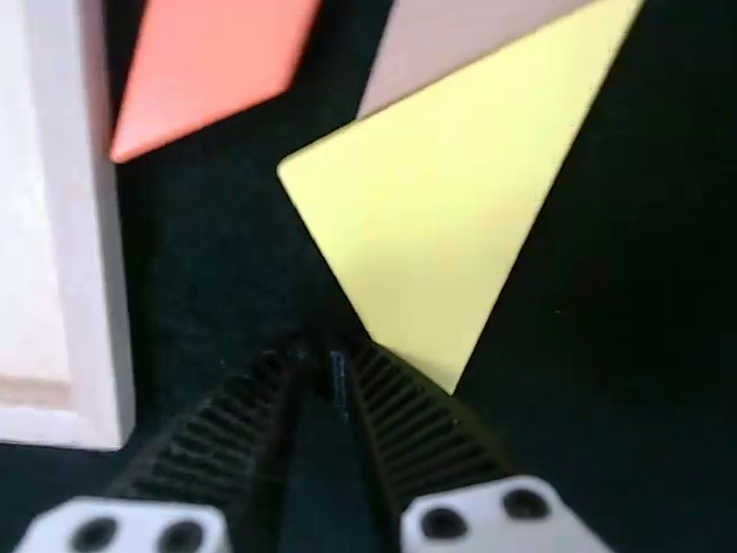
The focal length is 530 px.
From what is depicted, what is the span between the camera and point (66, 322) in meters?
0.12

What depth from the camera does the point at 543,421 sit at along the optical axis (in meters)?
0.13

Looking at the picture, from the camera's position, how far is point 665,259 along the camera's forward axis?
4.58 inches

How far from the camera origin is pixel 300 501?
0.14 metres

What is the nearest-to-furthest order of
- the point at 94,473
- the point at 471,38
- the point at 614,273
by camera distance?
the point at 471,38 < the point at 614,273 < the point at 94,473

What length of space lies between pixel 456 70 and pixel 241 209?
0.05m

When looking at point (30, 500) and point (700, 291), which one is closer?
point (700, 291)

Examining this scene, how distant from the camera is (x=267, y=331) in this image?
0.400 feet

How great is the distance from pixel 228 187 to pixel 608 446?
0.364 feet

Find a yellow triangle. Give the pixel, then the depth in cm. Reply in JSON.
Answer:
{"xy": [452, 230], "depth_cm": 11.0}

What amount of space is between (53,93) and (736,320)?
5.96 inches

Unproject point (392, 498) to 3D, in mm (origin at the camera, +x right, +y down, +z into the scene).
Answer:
(4, 35, 84)

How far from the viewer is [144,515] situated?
0.245 feet

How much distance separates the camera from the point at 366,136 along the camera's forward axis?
0.10 meters

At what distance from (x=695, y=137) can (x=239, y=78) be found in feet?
0.29

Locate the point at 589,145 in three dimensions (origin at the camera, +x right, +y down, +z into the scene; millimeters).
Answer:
(44, -26, 107)

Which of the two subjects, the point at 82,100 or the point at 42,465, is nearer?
the point at 82,100

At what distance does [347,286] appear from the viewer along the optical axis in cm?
11.6
